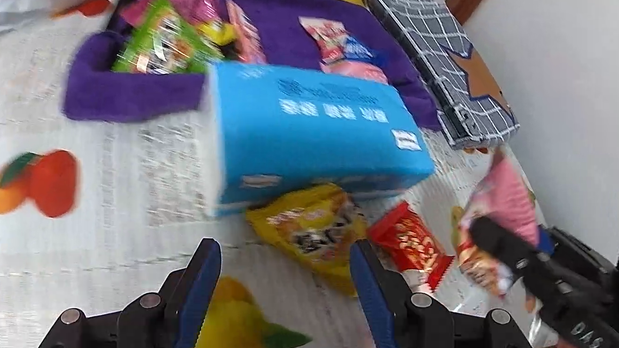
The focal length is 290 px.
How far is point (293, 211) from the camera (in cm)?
15.7
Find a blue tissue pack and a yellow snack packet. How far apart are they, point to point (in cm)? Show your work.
Blue tissue pack: pixel (281, 129), depth: about 15.4 cm
Yellow snack packet: pixel (314, 223), depth: about 15.4 cm
Difference in the image plane: about 5.4 cm
Depth difference = 15.4 - 15.4 = 0.0 cm
Total distance = sqrt(difference in the image plane^2 + depth difference^2) = sqrt(5.4^2 + 0.0^2) = 5.4 cm
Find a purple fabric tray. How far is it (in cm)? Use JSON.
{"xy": [98, 93], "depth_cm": 16.4}
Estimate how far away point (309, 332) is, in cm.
15.7
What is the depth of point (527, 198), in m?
0.111
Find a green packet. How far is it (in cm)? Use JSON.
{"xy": [165, 45], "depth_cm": 17.7}
